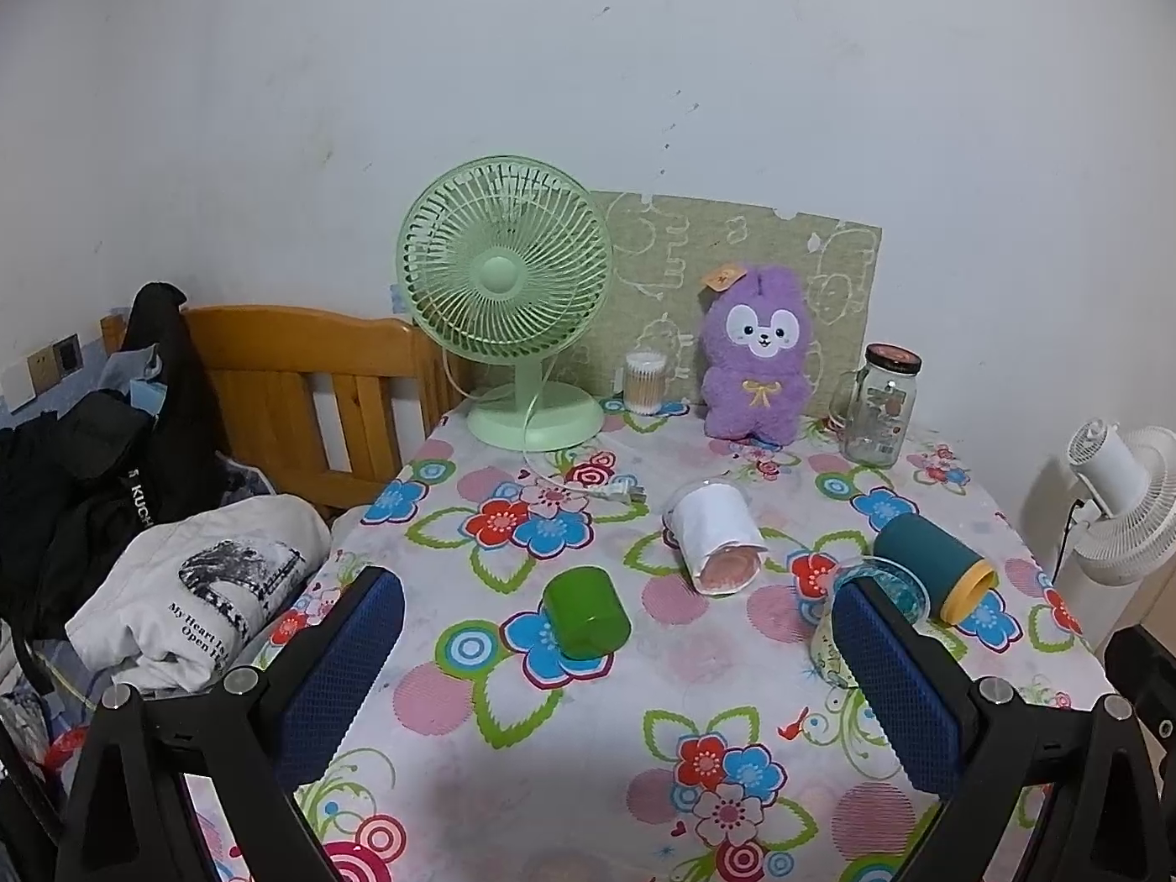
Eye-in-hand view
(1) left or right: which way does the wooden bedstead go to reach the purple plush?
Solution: right
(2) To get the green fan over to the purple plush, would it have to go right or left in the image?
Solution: right
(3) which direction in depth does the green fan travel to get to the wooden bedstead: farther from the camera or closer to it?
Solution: farther
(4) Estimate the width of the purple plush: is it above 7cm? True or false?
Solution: True
